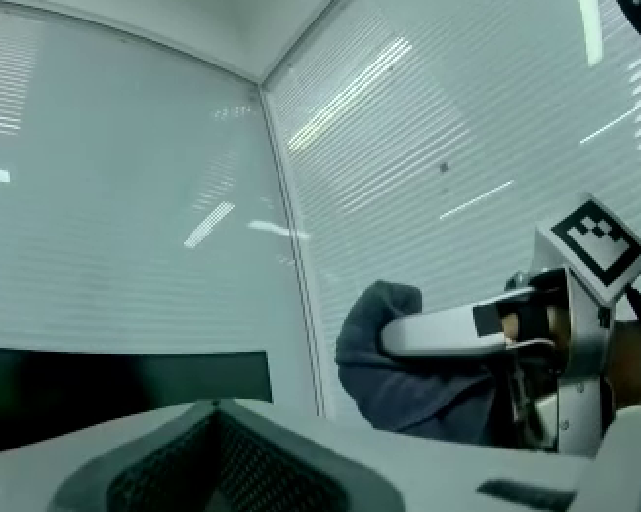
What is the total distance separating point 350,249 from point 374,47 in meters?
0.631

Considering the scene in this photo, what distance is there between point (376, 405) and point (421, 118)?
75.7 centimetres

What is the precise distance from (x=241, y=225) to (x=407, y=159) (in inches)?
19.45

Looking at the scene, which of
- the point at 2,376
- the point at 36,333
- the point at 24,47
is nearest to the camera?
the point at 2,376

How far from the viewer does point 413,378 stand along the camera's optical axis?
19.1 centimetres

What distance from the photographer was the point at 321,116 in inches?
39.22

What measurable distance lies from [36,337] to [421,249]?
33.83 inches

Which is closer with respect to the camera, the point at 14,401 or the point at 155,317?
the point at 14,401

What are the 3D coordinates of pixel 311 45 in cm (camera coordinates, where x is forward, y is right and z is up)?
(105.3, 2.0, 81.8)

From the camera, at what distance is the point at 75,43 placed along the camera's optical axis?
601mm

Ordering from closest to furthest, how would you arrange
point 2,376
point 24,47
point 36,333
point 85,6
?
point 2,376 → point 36,333 → point 24,47 → point 85,6

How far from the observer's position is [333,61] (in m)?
0.974

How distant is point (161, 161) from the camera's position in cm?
71.9

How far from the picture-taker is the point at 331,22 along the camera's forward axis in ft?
3.243

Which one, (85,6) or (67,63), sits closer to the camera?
(67,63)

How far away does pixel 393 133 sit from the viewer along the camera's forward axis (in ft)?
2.670

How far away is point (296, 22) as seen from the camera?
1116 millimetres

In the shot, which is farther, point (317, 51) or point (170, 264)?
point (317, 51)

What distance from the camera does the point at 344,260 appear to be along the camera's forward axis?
88.5cm

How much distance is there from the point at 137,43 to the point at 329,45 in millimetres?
712

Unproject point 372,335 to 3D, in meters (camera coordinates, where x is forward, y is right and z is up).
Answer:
(0.200, 0.035, -0.051)

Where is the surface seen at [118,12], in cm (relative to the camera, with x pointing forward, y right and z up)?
(75.5, -67.9, 97.4)

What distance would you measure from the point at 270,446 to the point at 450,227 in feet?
2.297
